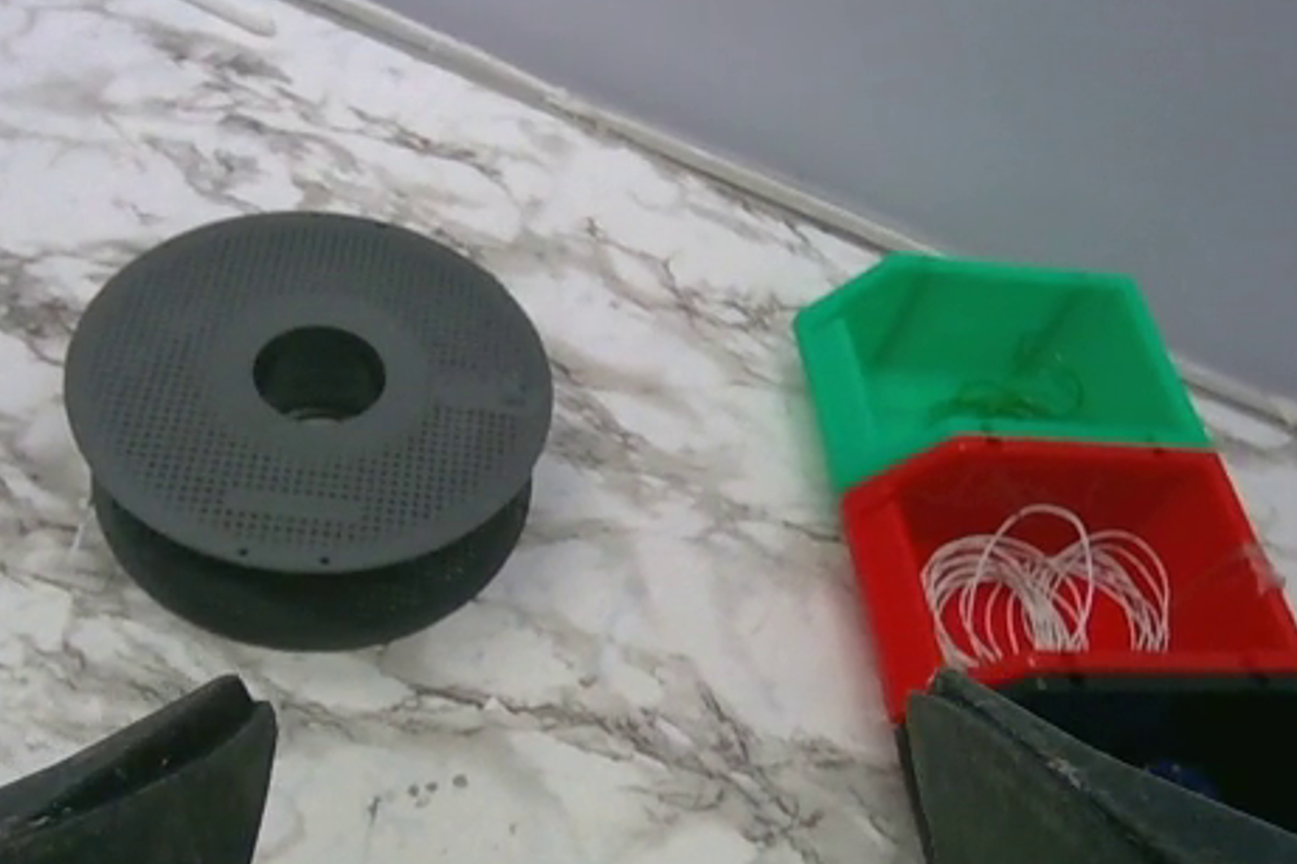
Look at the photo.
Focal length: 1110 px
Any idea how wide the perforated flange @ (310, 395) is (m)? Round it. around 0.19 meters
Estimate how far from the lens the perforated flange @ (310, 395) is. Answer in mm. around 497 millimeters
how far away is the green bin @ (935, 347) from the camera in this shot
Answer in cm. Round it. around 62 centimeters
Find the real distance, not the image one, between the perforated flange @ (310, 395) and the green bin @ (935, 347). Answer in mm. around 343 millimeters
